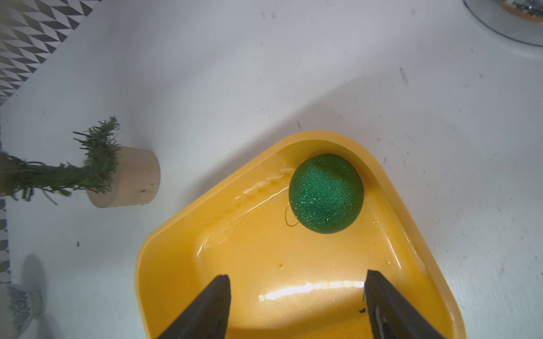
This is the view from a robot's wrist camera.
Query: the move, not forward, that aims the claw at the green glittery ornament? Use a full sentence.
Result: Centering the claw on the green glittery ornament means moving it 3.1 cm right and 1.7 cm up.
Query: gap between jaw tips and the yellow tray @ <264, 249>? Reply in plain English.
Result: Straight-line range from the fingertips to the yellow tray: 11.1 cm.
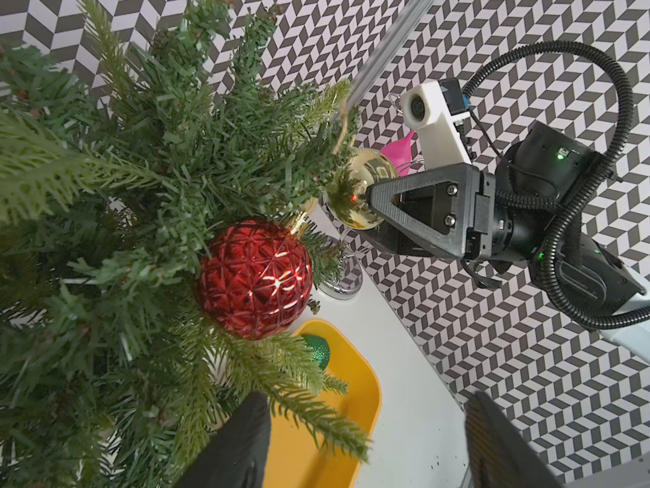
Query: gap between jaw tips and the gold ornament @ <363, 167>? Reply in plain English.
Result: Straight-line range from the fingertips to the gold ornament @ <363, 167>: 17.3 cm.
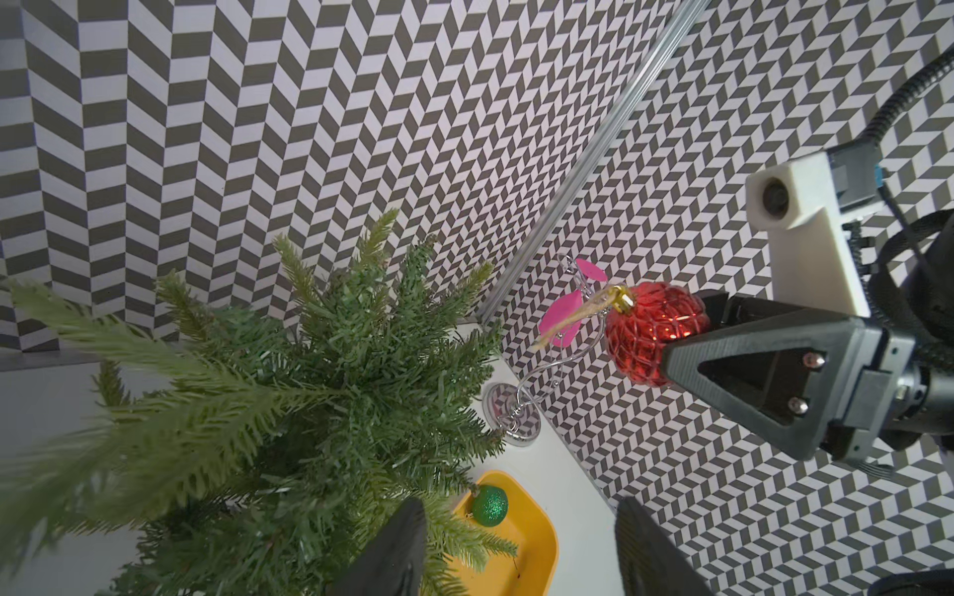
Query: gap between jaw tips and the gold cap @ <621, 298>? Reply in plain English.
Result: Straight-line range from the fingertips to the gold cap @ <621, 298>: 12.0 cm.
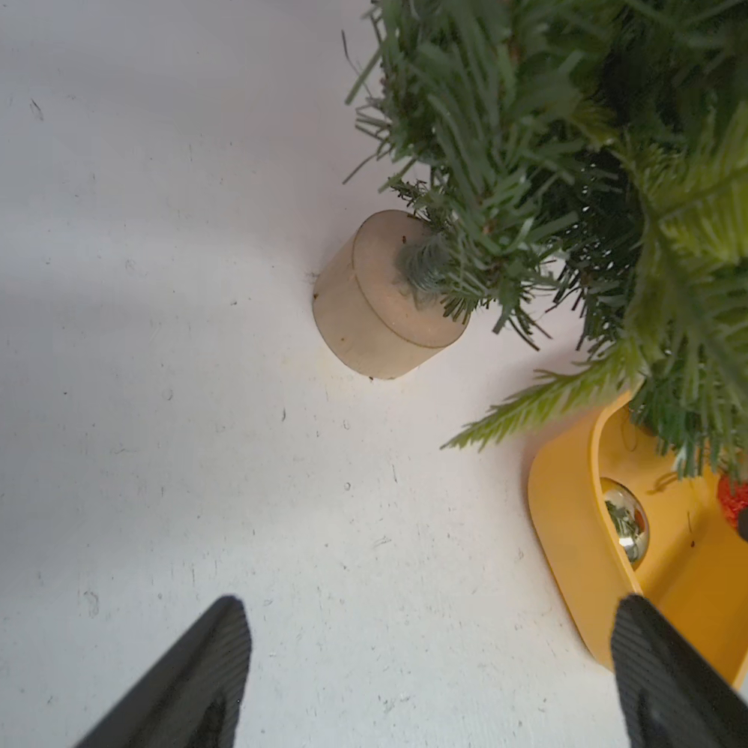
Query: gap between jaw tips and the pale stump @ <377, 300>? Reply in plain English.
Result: Straight-line range from the fingertips to the pale stump @ <377, 300>: 17.4 cm.
